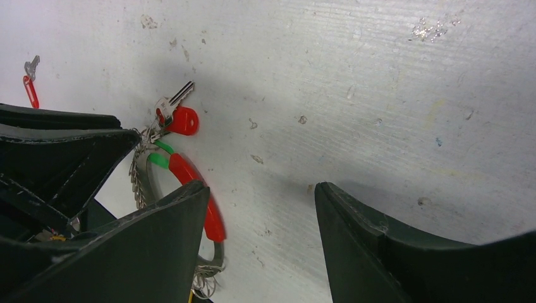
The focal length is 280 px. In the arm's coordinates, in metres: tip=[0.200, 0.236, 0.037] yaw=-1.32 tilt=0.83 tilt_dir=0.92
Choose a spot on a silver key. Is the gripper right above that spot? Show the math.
Silver key: at (30, 65)
Where the gripper would land: (290, 168)
Error right in the image ~ -0.410 m
Error up in the image ~ 0.073 m
Image right, in the arm's axes = (cos(yaw), sin(yaw)) = (cos(-1.32), sin(-1.32)) = (0.248, -0.969)
Image up, in the arm's axes = (-sin(yaw), cos(yaw)) = (0.969, 0.248)
Move = error right * image right + error up * image up = -0.410 * (0.248, -0.969) + 0.073 * (0.969, 0.248) = (-0.031, 0.415) m
New position = tip + move = (0.200, 0.236) + (-0.031, 0.415) = (0.169, 0.651) m
Length of the move = sqrt((-0.031)**2 + 0.415**2) = 0.416 m
Lined up (within 0.02 m)? 0.416 >= 0.02, so no
